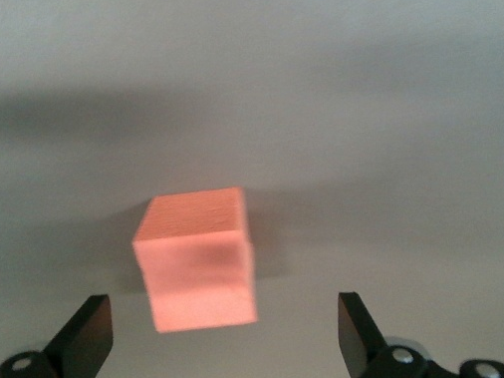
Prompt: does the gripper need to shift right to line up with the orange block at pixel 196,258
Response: Nope.

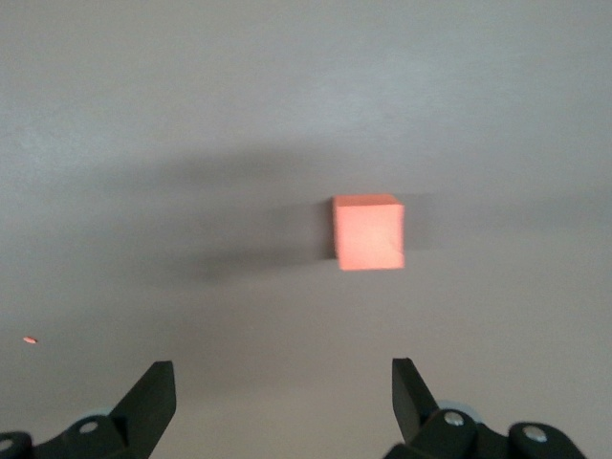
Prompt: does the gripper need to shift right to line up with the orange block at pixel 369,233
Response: Yep.

